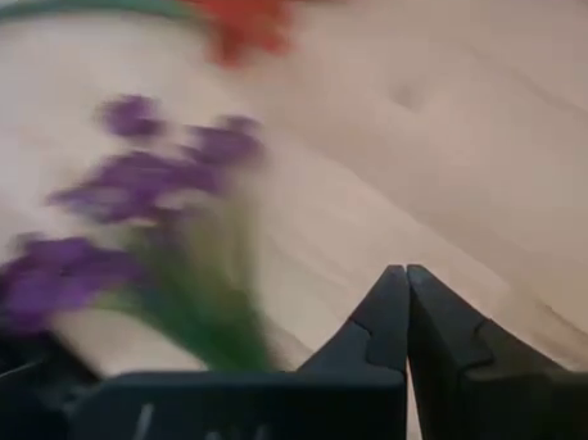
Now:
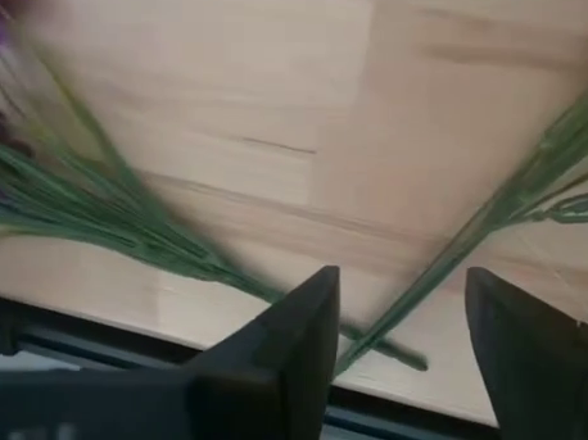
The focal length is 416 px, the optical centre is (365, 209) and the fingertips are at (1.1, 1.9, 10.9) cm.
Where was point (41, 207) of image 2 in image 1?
[168, 298]
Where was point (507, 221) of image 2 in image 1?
out of view
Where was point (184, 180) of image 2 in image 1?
[286, 332]
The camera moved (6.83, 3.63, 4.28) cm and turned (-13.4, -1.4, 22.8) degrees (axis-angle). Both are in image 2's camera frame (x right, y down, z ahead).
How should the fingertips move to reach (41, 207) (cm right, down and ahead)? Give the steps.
Same point in image 1: (168, 298)
Lens distortion: small
Corrected for the turn = (168, 298) rotated by (13.4, 1.4, -22.8) degrees = (216, 265)
Disparity in x = 216 - 41 = 175 px
Pixels from centre = 216 - 365 = -149 px
Depth = (focal length * move right - pixels from centre * move ahead) / disparity = (416 * 6.83 - (-149) * 4.28) / 175 = (2841.28 - (-637.72)) / 175 = 3479 / 175 = 19.9 cm
Right of the camera ≈ -15.7 cm
Down from the camera ≈ -0.1 cm
From the fingertips = (right, down, depth) - fingertips = (-15.7, -0.1, 19.9) - (1.1, 1.9, 10.9) = (-16.8, -2.0, 9.0) cm
Would closing now pinch that exact spot? no
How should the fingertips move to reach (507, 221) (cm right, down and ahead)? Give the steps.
Same point in image 1: out of view, so can't triangulate
Depth by eye ≈ 18.5 cm
Right of the camera = (x - centre x) * depth / focal length = (507 - 365) * 18.5 / 416 = 6.3 cm
Down from the camera = (y - centre y) * depth / focal length = (221 - 209) * 18.5 / 416 = 0.5 cm
From the fingertips = (right, down, depth) - fingertips = (6.3, 0.5, 18.5) - (1.1, 1.9, 10.9) = (5.2, -1.4, 7.6) cm
Would closing now pinch that exact spot? no
